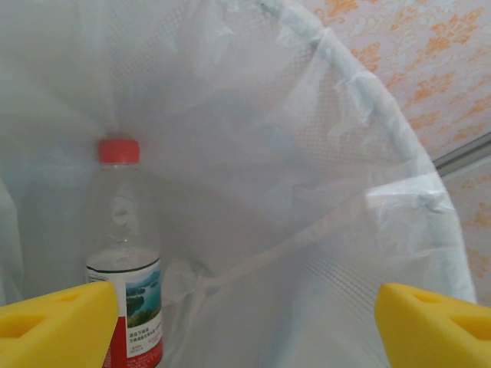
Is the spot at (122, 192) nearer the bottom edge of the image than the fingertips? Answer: no
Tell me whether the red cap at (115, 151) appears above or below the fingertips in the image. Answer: above
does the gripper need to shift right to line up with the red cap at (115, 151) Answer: no
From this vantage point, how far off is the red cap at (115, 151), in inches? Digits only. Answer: 9.2
